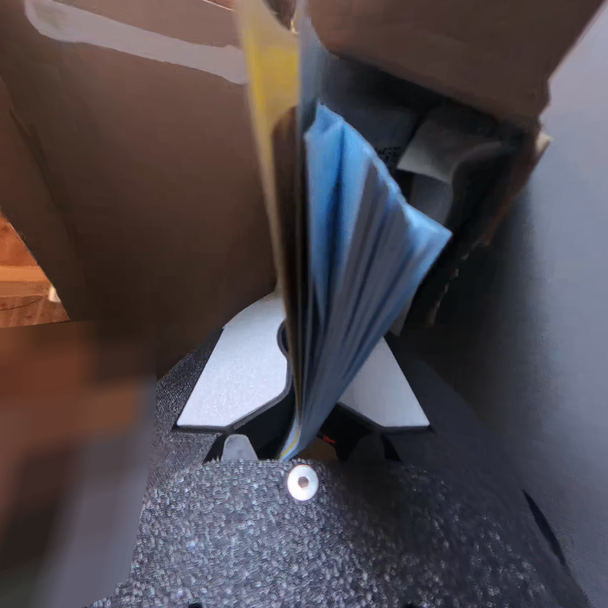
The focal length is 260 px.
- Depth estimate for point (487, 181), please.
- Depth: 10.0 centimetres.
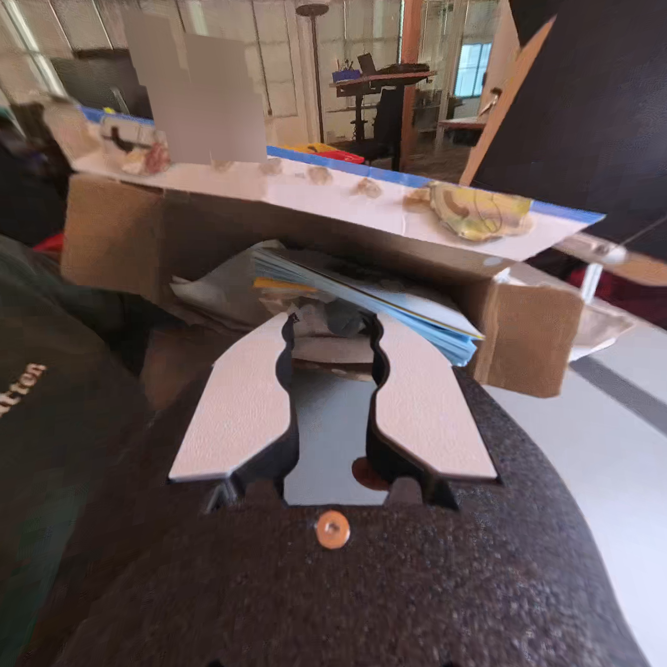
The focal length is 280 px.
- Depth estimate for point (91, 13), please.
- Depth: 381.3 centimetres.
